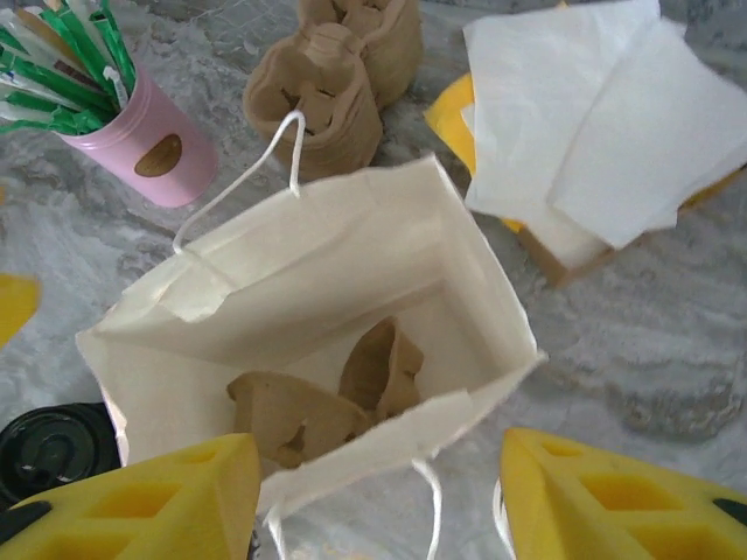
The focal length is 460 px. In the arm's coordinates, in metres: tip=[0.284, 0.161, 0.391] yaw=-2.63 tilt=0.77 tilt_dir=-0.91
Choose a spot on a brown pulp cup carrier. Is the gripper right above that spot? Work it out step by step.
Brown pulp cup carrier: pixel (336, 400)
Spot straight below the gripper: (418, 439)
Gap right in the image ≈ -0.066 m
Gap up in the image ≈ 0.025 m
Image right, in the arm's axes = (cos(yaw), sin(yaw)) = (cos(-2.63), sin(-2.63)) = (-0.872, -0.490)
Image up, in the arm's axes = (-sin(yaw), cos(yaw)) = (0.490, -0.872)
Move = gap right · image right + gap up · image up = -0.066 · (-0.872, -0.490) + 0.025 · (0.490, -0.872) = (0.070, 0.011) m
Goal = tip + move = (0.284, 0.161) + (0.070, 0.011) = (0.354, 0.172) m
Distance to move = √(0.070² + 0.011²) = 0.071 m
Lined up (within 0.02 m)? 0.071 ≥ 0.02, so no
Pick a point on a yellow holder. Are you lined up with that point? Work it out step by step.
Yellow holder: pixel (449, 111)
Spot straight below the gripper: (418, 439)
Gap right in the image ≈ 0.034 m
Gap up in the image ≈ 0.306 m
Image right, in the arm's axes = (cos(yaw), sin(yaw)) = (cos(-2.63), sin(-2.63)) = (-0.872, -0.490)
Image up, in the arm's axes = (-sin(yaw), cos(yaw)) = (0.490, -0.872)
Move = gap right · image right + gap up · image up = 0.034 · (-0.872, -0.490) + 0.306 · (0.490, -0.872) = (0.120, -0.283) m
Goal = tip + move = (0.284, 0.161) + (0.120, -0.283) = (0.404, -0.122) m
Distance to move = √(0.120² + (-0.283)²) = 0.307 m
Lined up (within 0.02 m)? 0.307 ≥ 0.02, so no
